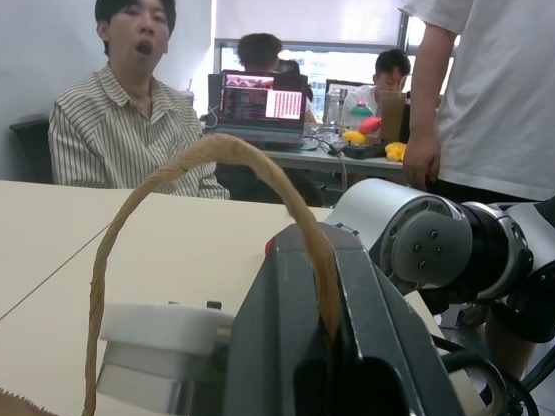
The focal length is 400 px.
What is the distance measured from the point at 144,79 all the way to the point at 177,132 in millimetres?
149

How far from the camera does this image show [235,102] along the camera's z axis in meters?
1.234

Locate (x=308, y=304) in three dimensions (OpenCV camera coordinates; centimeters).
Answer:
(0.5, 1.6, 6.5)

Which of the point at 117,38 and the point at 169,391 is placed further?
the point at 117,38

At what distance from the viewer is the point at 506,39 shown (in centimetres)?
84.6

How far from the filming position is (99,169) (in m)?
0.881

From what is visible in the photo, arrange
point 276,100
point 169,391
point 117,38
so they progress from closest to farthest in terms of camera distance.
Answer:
point 169,391, point 117,38, point 276,100

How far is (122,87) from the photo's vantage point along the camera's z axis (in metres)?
0.912

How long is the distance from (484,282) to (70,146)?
84.8 cm

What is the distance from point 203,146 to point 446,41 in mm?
961

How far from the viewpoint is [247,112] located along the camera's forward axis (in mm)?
1248

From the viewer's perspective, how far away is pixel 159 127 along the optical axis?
967mm

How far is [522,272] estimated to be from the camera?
0.265 metres

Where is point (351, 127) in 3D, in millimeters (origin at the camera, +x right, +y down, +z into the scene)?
(255, -280, 1389)

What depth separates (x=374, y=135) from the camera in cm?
128.1

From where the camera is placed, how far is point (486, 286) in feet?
0.869

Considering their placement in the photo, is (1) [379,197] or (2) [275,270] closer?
(2) [275,270]

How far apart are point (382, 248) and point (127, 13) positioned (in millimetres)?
869

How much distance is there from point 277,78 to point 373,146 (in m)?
0.365

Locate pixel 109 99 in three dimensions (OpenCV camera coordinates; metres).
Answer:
(-0.389, -0.251, 0.900)

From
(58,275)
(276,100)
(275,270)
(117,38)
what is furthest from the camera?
(276,100)

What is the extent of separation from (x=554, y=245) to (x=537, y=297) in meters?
0.038
